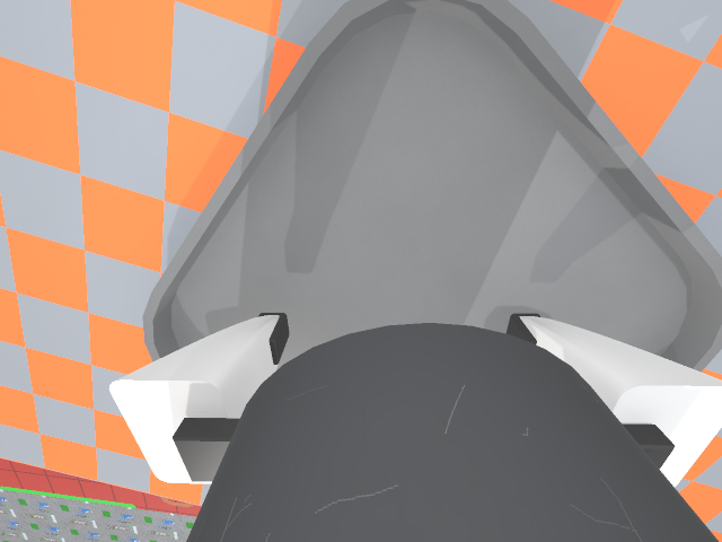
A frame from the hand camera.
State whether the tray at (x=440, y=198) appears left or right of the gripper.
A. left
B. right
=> B
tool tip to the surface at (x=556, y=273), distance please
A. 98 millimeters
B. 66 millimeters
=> B
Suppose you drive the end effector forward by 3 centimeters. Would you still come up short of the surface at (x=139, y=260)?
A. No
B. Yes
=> A
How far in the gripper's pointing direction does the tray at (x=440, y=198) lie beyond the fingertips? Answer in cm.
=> 1.4 centimeters
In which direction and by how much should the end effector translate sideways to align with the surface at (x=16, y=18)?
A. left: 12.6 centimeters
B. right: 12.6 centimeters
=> A
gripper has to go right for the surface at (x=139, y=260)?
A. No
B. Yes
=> A
